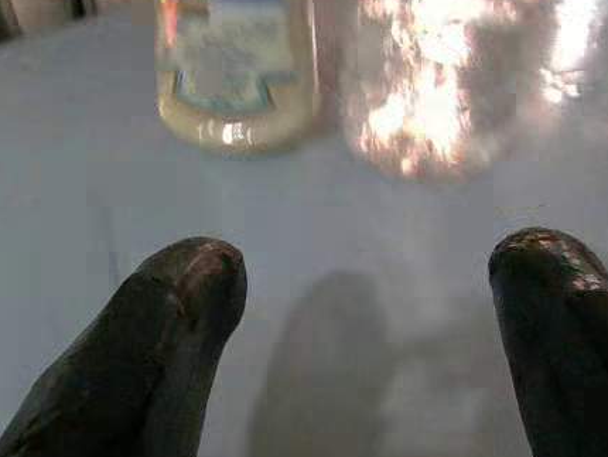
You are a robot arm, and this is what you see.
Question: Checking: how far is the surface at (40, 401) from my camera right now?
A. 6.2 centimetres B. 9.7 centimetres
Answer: A

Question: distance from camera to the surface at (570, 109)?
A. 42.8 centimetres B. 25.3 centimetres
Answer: B

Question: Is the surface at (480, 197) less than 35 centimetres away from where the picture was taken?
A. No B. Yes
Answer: B

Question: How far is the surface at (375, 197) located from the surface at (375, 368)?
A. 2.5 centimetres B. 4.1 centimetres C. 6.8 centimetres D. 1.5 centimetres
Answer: C

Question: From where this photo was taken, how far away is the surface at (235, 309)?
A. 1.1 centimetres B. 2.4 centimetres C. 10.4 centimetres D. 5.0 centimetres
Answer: C

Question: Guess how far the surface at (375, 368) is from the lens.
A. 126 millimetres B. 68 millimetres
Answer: A

